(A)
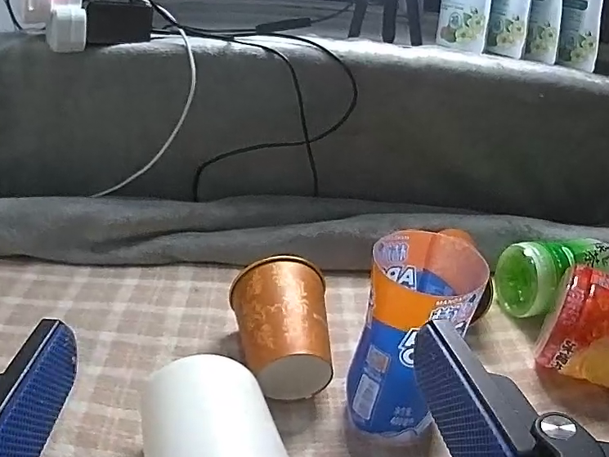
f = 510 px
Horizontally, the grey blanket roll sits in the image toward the left.
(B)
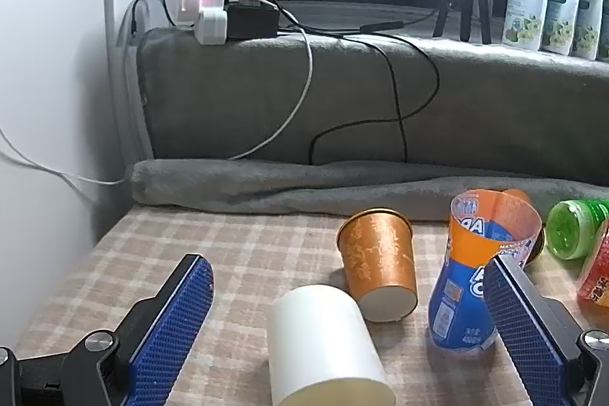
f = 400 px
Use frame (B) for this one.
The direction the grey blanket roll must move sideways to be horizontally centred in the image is left.
